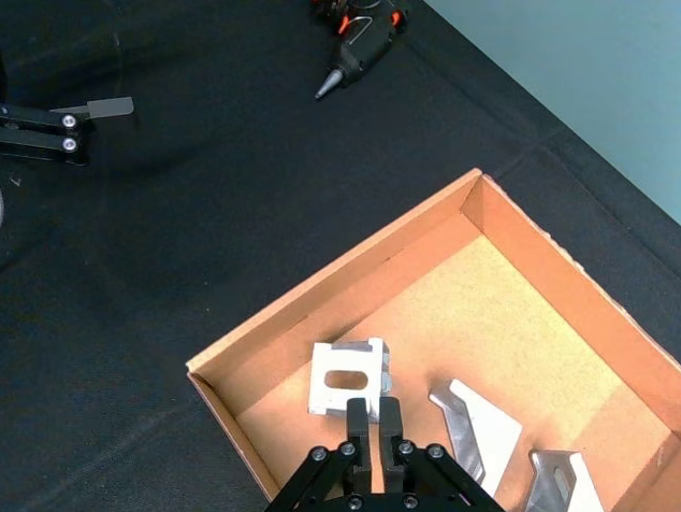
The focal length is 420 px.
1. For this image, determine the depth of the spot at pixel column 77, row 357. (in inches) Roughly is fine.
Estimated at 9 in.
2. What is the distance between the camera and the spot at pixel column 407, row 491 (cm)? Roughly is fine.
It's roughly 14 cm from the lens.
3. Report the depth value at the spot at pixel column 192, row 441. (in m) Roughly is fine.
Estimated at 0.22 m.
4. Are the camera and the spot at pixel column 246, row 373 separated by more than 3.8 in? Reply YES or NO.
YES
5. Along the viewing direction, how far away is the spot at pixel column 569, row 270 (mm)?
Looks like 243 mm.
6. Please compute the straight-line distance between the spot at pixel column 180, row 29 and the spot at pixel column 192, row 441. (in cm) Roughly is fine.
It comes to 31 cm.
